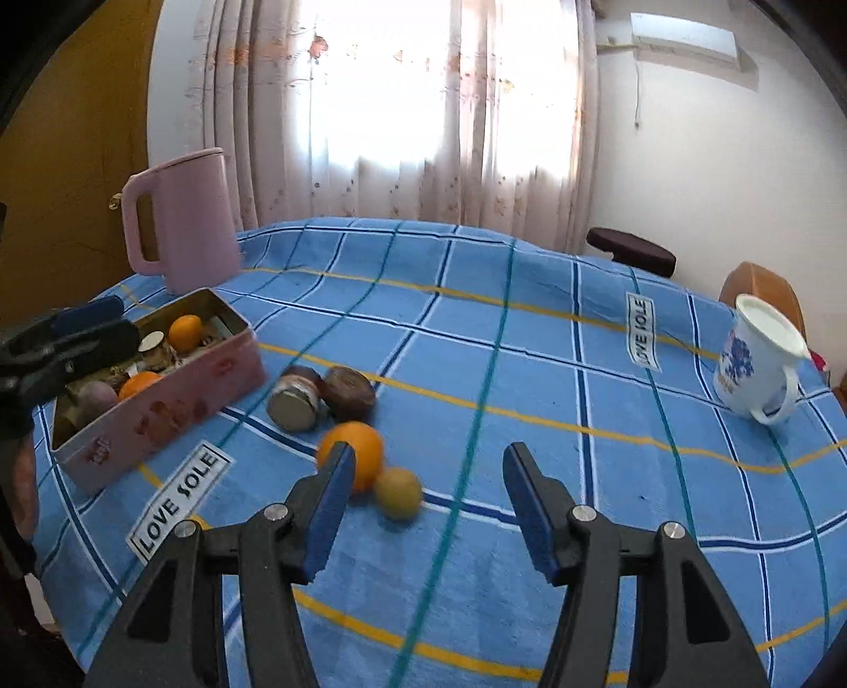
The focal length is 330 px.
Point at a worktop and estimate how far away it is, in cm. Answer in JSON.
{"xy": [530, 371], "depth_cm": 25.6}
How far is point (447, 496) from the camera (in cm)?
16.7
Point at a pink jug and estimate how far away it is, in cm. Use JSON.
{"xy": [180, 223], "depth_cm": 33.7}
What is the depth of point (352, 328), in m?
0.303
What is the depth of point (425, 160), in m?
1.207
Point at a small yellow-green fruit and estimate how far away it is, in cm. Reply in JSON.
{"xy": [398, 492], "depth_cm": 14.8}
